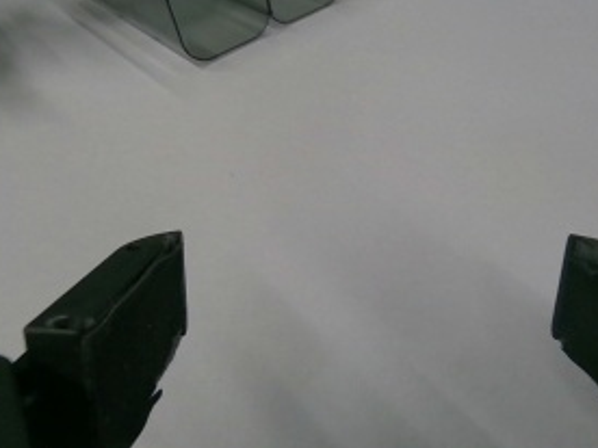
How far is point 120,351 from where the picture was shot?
7.0 centimetres

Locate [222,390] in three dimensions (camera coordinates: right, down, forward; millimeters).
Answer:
(-22, 49, 139)

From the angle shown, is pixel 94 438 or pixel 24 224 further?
pixel 24 224

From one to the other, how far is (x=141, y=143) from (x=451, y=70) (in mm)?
159

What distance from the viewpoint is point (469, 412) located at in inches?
4.82

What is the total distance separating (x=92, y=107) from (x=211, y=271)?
0.499ft

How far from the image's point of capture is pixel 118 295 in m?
0.071

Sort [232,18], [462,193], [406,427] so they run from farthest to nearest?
[232,18] > [462,193] > [406,427]

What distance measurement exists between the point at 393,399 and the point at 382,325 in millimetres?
23

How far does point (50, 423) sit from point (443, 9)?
11.61 inches

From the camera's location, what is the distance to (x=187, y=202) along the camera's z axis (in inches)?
7.82

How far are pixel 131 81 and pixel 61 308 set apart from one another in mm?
242

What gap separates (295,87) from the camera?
0.812 feet

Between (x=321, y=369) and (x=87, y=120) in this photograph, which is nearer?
(x=321, y=369)

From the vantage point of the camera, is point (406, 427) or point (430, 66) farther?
point (430, 66)

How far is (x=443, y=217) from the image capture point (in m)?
0.170

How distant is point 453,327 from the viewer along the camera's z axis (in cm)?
14.0

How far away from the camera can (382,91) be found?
0.759 feet

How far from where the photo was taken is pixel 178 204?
0.652 feet

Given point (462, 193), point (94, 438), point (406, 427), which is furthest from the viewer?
point (462, 193)

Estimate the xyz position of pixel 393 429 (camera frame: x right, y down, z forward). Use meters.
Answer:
(0.025, 0.054, 0.123)

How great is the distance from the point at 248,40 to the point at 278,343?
0.213 metres

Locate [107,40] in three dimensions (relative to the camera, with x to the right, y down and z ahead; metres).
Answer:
(-0.131, -0.127, 0.328)
